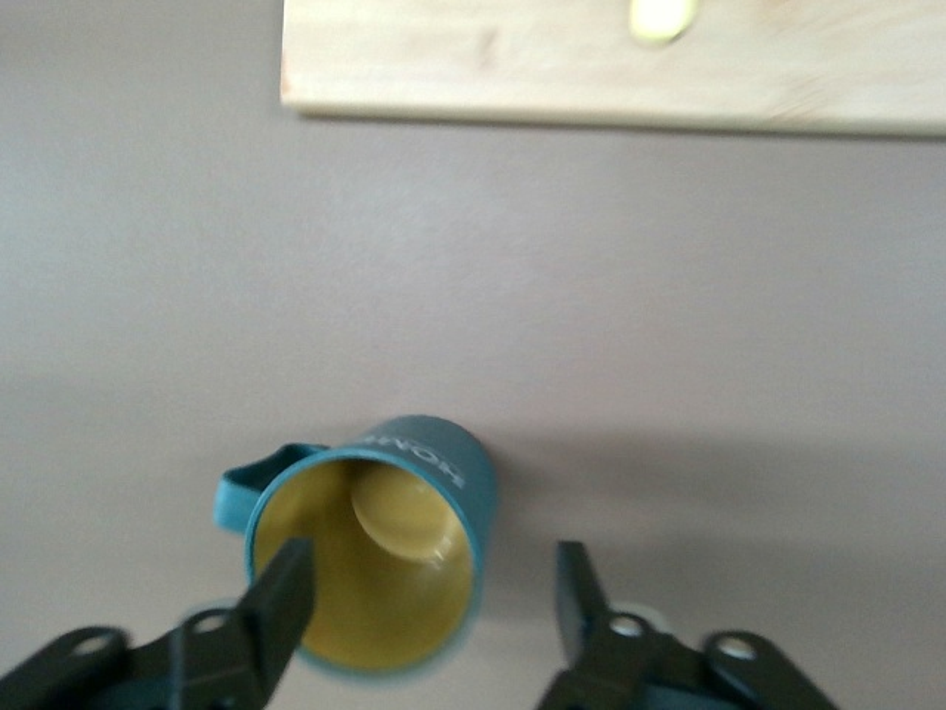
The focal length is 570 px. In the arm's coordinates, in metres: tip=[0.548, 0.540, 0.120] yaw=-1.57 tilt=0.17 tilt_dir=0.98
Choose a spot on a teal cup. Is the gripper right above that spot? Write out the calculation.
Teal cup: at (430, 466)
Going straight down, the gripper lands at: (469, 506)
Error right in the image ≈ -0.010 m
Error up in the image ≈ 0.020 m
Image right, in the arm's axes = (cos(yaw), sin(yaw)) = (cos(-1.57), sin(-1.57)) = (0.001, -1.000)
Image up, in the arm's axes = (-sin(yaw), cos(yaw)) = (1.000, 0.001)
Move = error right * image right + error up * image up = -0.010 * (0.001, -1.000) + 0.020 * (1.000, 0.001) = (0.020, 0.010) m
Goal = tip + move = (0.548, 0.540) + (0.020, 0.010) = (0.568, 0.550) m
Length of the move = sqrt(0.020^2 + 0.010^2) = 0.022 m
Lined up (within 0.02 m)? 0.022 >= 0.02, so no
